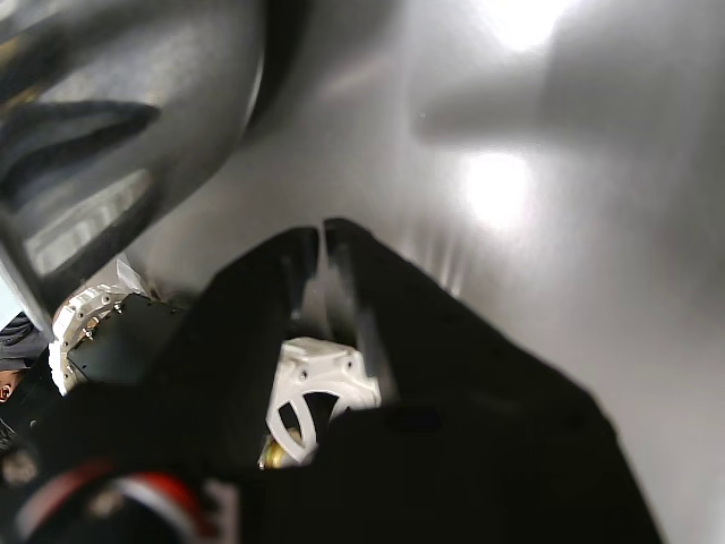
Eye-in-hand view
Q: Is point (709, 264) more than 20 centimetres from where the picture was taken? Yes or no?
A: no
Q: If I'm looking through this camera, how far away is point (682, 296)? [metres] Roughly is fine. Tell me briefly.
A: The range from the camera to point (682, 296) is 0.11 metres.
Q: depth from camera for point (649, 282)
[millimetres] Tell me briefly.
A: Along the camera's viewing axis, point (649, 282) is 114 millimetres out.
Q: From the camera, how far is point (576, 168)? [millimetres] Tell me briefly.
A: The camera is separated from point (576, 168) by 110 millimetres.
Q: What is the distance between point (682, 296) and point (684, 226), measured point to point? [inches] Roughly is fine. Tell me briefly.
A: The estimated distance from point (684, 226) to point (682, 296) is 1 inch.
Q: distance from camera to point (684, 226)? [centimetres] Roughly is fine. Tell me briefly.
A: Point (684, 226) appears at a camera distance of 10 centimetres.
